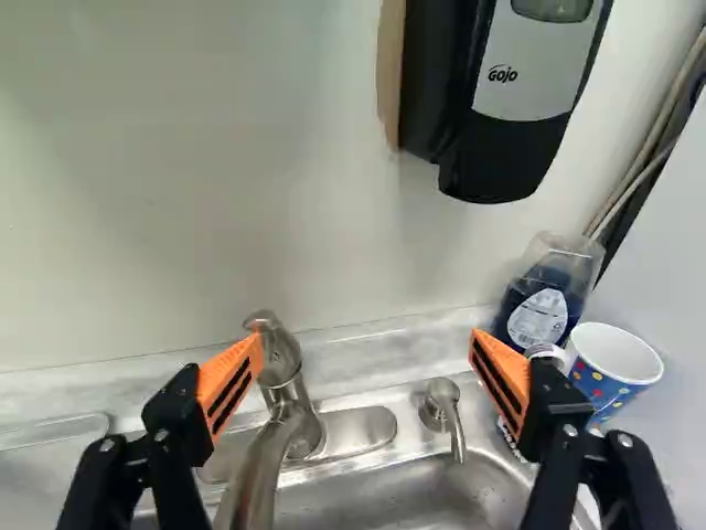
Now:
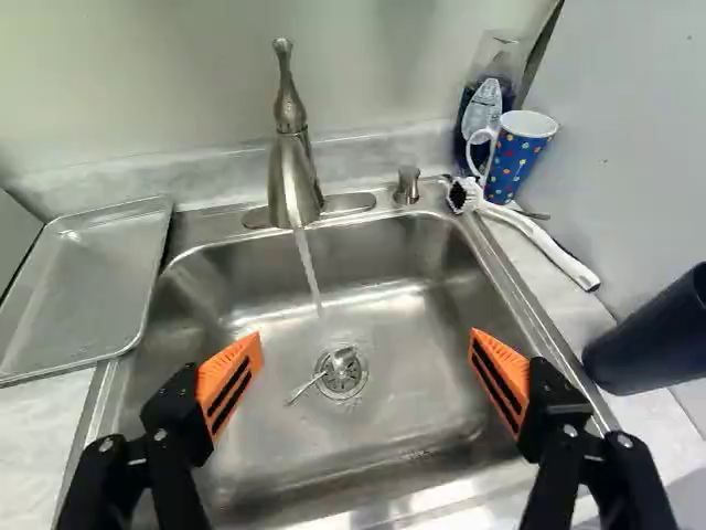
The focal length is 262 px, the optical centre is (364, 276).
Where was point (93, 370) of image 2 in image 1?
out of view
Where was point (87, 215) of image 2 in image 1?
[0, 438]
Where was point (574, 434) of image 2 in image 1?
on the gripper
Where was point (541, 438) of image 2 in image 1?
on the gripper
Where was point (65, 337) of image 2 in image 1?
out of view
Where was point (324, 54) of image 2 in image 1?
[332, 258]
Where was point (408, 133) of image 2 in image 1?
[436, 327]
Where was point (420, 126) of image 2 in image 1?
[451, 318]
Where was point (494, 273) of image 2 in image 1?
out of view
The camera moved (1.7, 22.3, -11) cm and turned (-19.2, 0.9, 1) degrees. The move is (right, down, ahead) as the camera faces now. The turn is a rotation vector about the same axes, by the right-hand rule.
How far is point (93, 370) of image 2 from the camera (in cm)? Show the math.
Match in image 1: out of view, so can't triangulate
Estimated depth ≈ 36.3 cm
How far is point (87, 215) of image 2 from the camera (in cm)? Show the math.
Match in image 1: (0, 438)
Lens distortion: too large to triangulate
Estimated depth ≈ 48.4 cm
